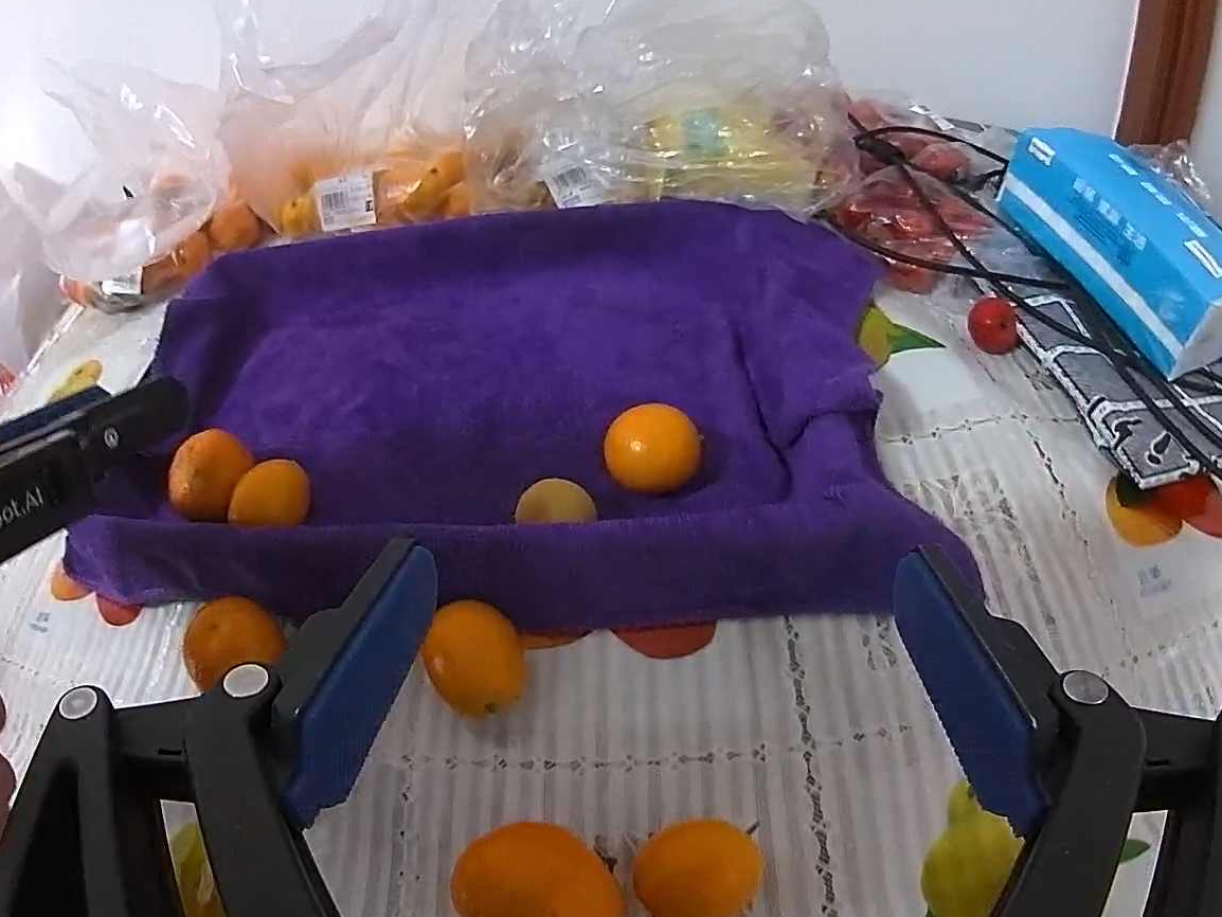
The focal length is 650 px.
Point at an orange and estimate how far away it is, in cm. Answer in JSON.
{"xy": [650, 439], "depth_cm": 22.7}
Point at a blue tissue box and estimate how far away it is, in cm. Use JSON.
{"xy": [1138, 244], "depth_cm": 25.4}
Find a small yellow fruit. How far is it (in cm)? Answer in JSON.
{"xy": [697, 869], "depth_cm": 12.6}
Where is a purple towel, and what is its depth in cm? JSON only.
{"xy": [438, 367], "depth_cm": 29.8}
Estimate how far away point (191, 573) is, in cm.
19.2
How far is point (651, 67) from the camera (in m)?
0.289
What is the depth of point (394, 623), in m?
0.089
